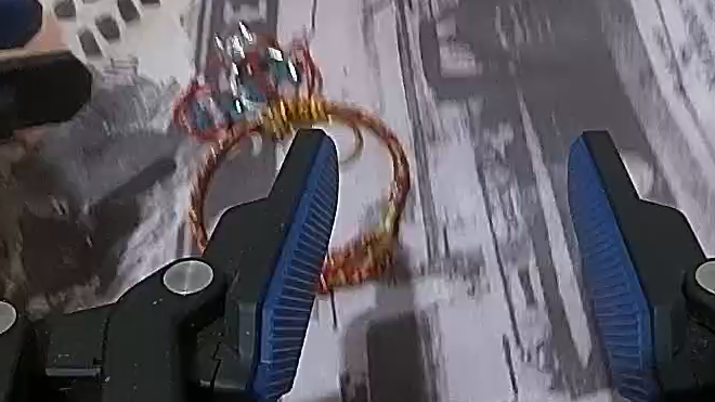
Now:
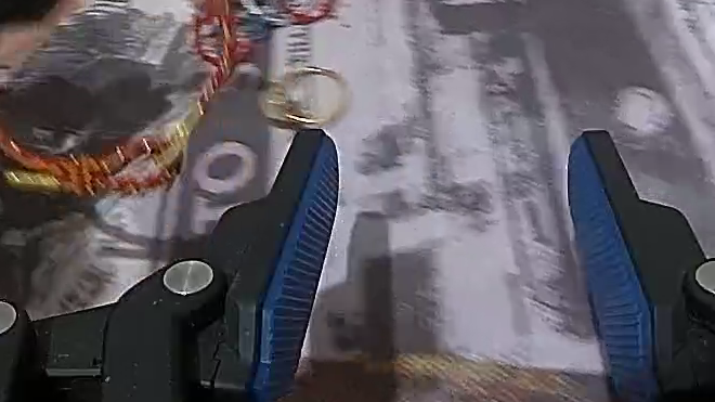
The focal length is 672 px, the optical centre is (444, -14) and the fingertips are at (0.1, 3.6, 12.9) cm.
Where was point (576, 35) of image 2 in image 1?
[568, 102]
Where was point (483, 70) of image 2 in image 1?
[478, 139]
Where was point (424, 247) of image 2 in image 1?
[422, 311]
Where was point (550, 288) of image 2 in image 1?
[542, 351]
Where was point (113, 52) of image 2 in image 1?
[123, 124]
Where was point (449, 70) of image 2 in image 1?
[445, 140]
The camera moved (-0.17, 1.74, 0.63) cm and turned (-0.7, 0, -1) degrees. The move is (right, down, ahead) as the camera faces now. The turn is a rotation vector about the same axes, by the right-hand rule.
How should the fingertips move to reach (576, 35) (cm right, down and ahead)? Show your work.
In image 1: (568, 102)
Lens distortion: small
Corrected for the turn = (568, 102) rotated by (0.7, 0, 1) degrees = (566, 96)
Disparity in y = 96 − 35 = 61 px
Pixels from centre = 96 − (-14) = 110 px
Depth = (focal length × move down − pixels from centre × move ahead) / disparity = (672 × 1.74 − 110 × 0.63) / 61 = (1169.28 − 69.3) / 61 = 1099.98 / 61 = 18.0 cm
Right of the camera = (x − centre x) × depth / focal length = (576 − 444) × 18.0 / 672 = 3.5 cm
Down from the camera = (y − centre y) × depth / focal length = (35 − (-14)) × 18.0 / 672 = 1.3 cm
Offset = (right, down, depth) − fingertips = (3.5, 1.3, 18.0) − (0.1, 3.6, 12.9) = (3.4, -2.3, 5.1) cm
Between the fingers? no
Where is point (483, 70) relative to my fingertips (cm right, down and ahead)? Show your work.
In image 1: (478, 139)
Lens distortion: small
Corrected for the turn = (478, 139) rotated by (0.7, 0, 1) degrees = (475, 131)
Disparity in y = 131 − 70 = 61 px
Pixels from centre = 131 − (-14) = 145 px
Depth = (focal length × move down − pixels from centre × move ahead) / disparity = (672 × 1.74 − 145 × 0.63) / 61 = (1169.28 − 91.35) / 61 = 1077.93 / 61 = 17.7 cm
Right of the camera = (x − centre x) × depth / focal length = (483 − 444) × 17.7 / 672 = 1.0 cm
Down from the camera = (y − centre y) × depth / focal length = (70 − (-14)) × 17.7 / 672 = 2.2 cm
Offset = (right, down, depth) − fingertips = (1.0, 2.2, 17.7) − (0.1, 3.6, 12.9) = (0.9, -1.4, 4.8) cm
Between the fingers? no
